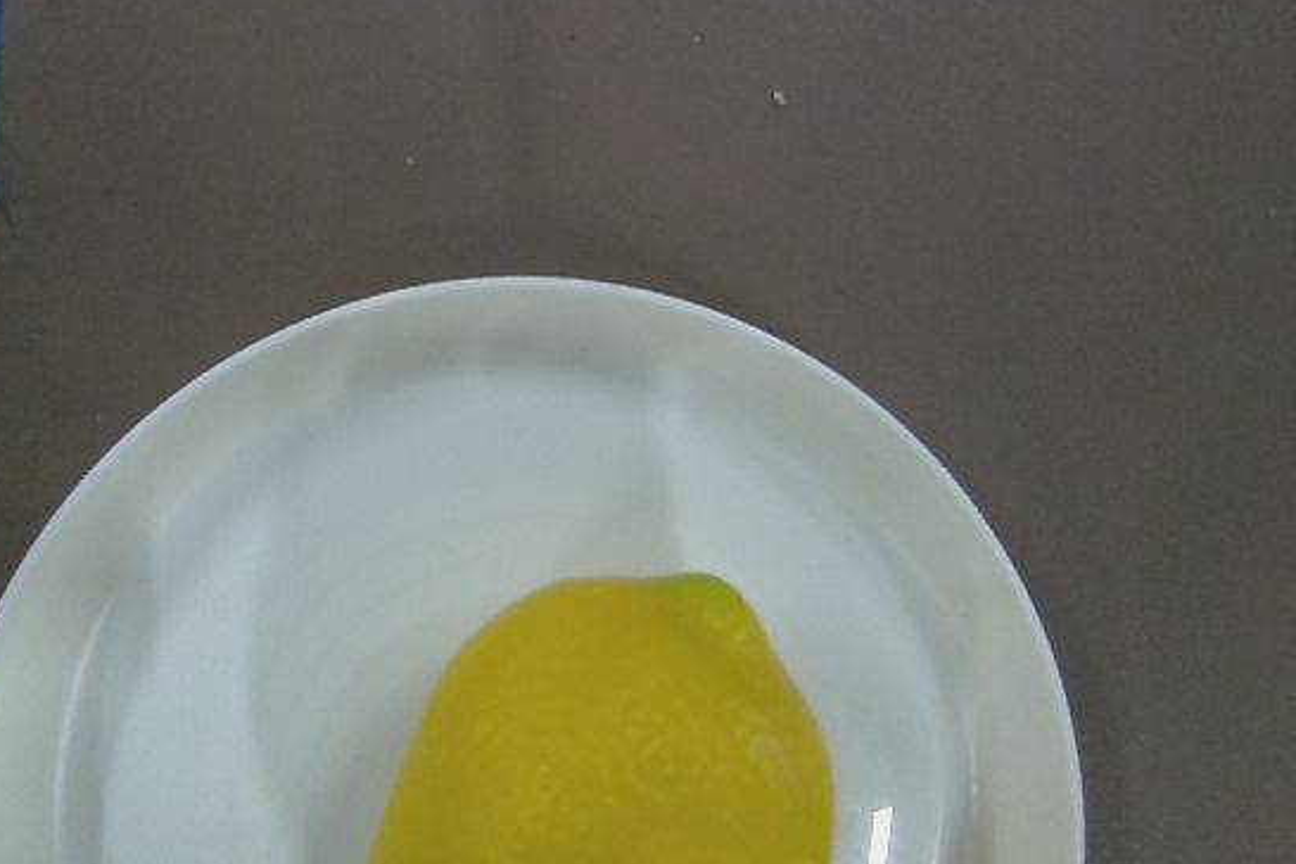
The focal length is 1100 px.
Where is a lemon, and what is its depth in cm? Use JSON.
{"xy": [618, 734], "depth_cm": 14.2}
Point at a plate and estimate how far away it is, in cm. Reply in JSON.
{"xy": [221, 634], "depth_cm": 19.1}
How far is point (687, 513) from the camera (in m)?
0.20
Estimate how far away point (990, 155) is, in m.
0.20
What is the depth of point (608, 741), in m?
0.14
